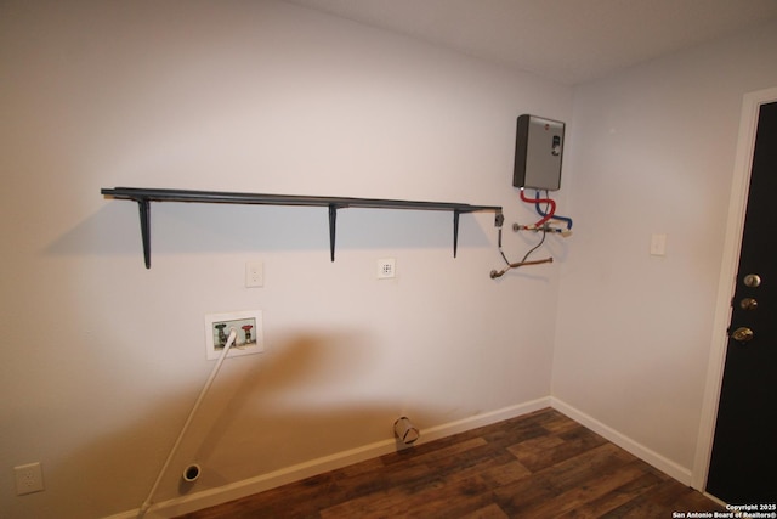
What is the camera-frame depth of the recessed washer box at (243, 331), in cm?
141.3
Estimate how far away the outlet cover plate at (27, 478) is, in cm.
117.7
